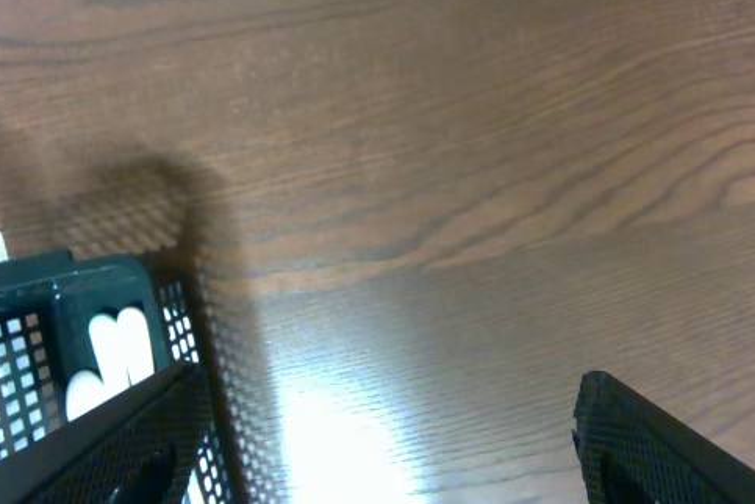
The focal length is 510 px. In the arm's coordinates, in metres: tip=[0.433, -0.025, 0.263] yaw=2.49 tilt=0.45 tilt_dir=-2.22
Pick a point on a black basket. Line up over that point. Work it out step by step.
Black basket: at (8, 323)
Going straight down, the gripper lands at: (388, 276)
Gap right in the image ~ -0.247 m
Gap up in the image ~ -0.030 m
Image right, in the arm's axes = (cos(yaw), sin(yaw)) = (cos(2.49), sin(2.49)) = (-0.795, 0.606)
Image up, in the arm's axes = (-sin(yaw), cos(yaw)) = (-0.606, -0.795)
Move = gap right * image right + gap up * image up = -0.247 * (-0.795, 0.606) + (-0.030) * (-0.606, -0.795) = (0.215, -0.126) m
New position = tip + move = (0.433, -0.025) + (0.215, -0.126) = (0.648, -0.151) m
Length of the move = sqrt(0.215**2 + (-0.126)**2) = 0.249 m
Lined up to begin with (within 0.02 m)? 0.249 >= 0.02, so no
